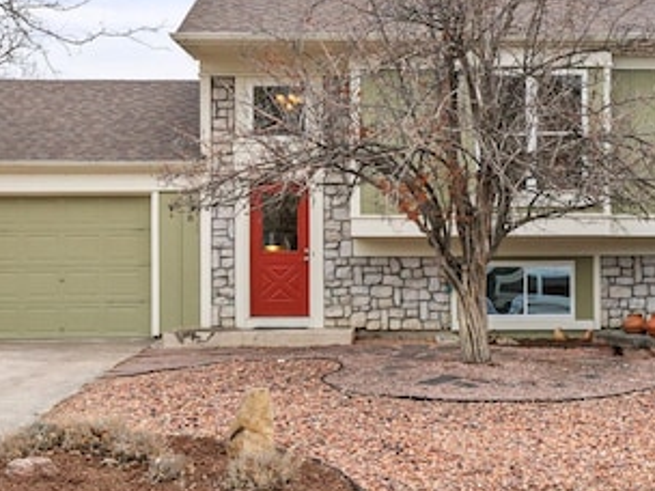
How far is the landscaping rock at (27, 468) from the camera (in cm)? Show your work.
Endpoints: (6, 466), (56, 466)
True size ≈ 35.4 cm
Size in the image = 56 − 6 = 50 px
Focal length ≈ 890 px
Depth = focal length × true size ÷ size in the image = 890 × 35.4 ÷ 50 = 630.1 cm
